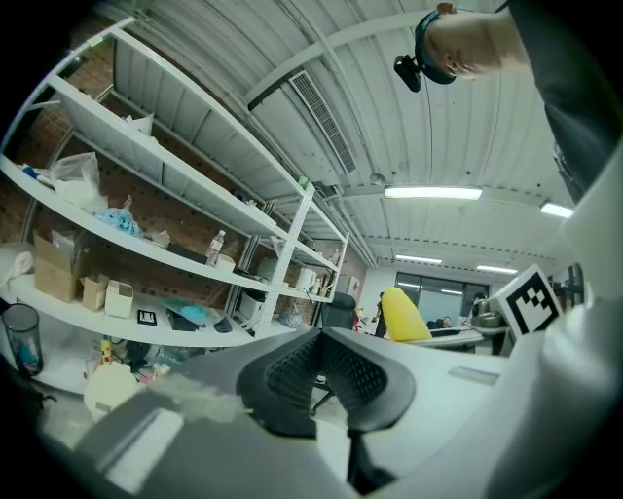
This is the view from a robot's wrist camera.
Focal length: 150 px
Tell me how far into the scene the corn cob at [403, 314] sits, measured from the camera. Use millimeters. 156 mm
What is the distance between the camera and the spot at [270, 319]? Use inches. 41.0 in
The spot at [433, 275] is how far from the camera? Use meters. 4.117 m
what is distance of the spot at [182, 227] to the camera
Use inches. 37.8 in
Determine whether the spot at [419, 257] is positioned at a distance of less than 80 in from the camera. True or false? False
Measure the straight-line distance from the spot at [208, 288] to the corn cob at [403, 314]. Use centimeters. 154.5 cm
